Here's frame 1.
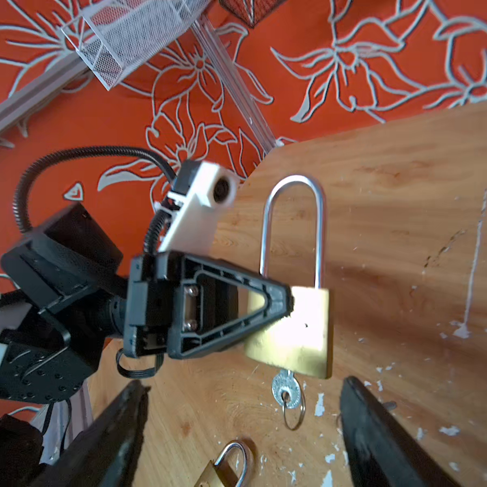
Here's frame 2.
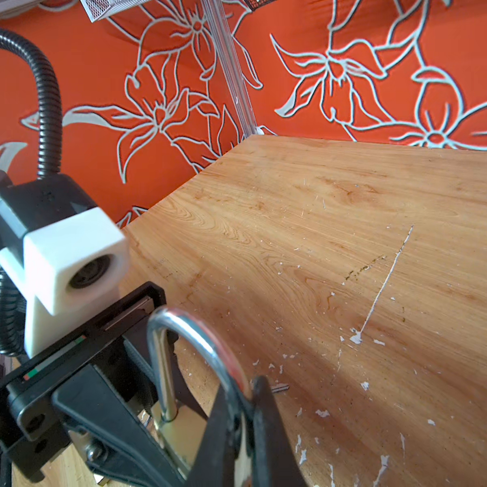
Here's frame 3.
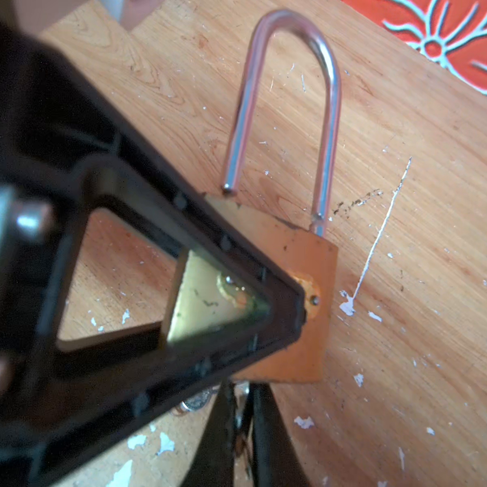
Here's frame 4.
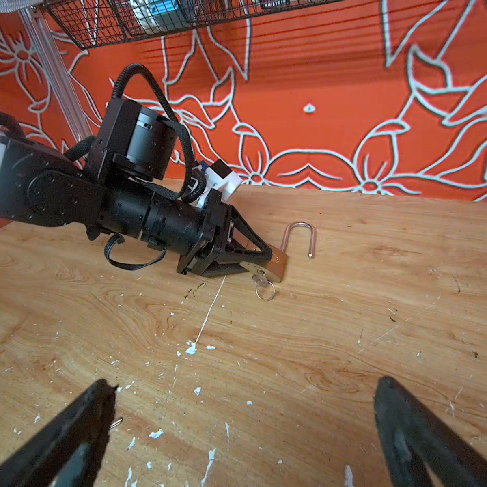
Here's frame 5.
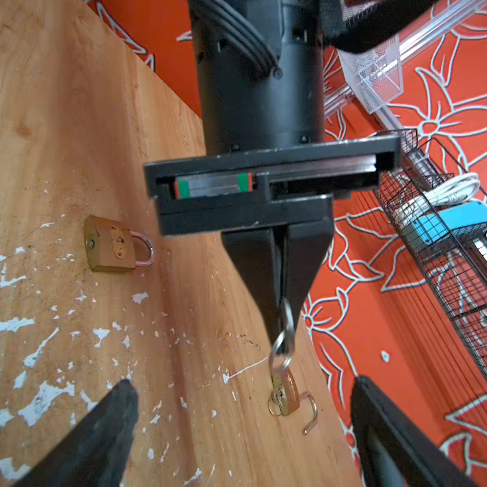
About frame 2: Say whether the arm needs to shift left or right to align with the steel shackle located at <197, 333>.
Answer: left
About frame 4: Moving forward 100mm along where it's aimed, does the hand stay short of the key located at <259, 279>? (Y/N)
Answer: Y
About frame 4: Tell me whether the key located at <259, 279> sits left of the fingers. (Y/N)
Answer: N
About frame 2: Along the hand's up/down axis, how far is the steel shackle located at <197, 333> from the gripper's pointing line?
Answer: up 29mm
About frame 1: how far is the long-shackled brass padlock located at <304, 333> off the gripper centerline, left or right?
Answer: right 36mm
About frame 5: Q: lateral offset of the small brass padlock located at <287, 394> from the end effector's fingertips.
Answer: right 66mm
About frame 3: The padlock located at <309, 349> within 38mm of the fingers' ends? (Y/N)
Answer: Y
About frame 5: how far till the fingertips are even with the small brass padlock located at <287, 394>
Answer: 196mm
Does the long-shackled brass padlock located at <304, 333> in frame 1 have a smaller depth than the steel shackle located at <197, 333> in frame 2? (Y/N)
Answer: N
